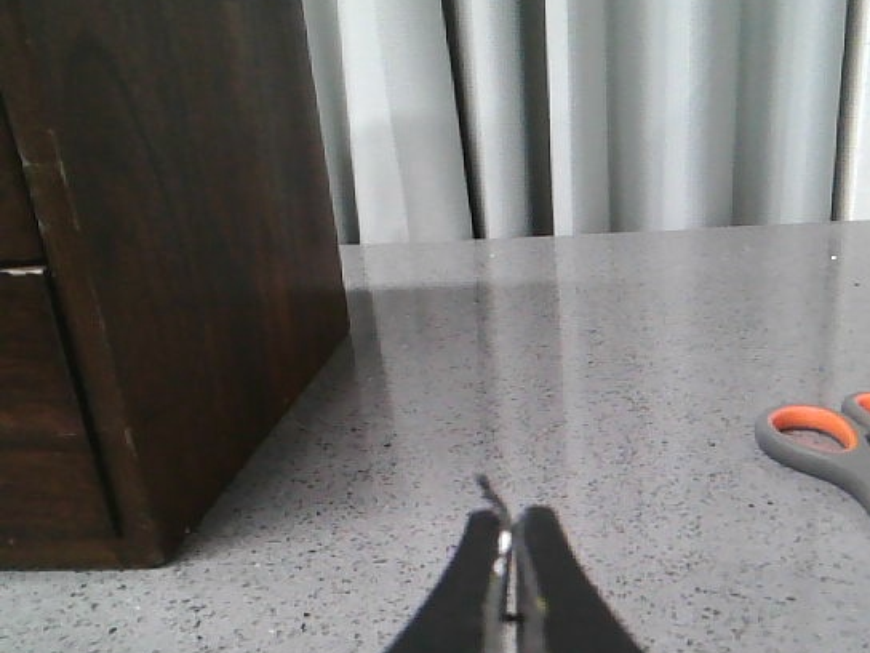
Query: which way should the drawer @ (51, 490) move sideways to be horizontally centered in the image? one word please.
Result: right
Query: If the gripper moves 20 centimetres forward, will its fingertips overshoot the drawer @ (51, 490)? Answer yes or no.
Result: Yes.
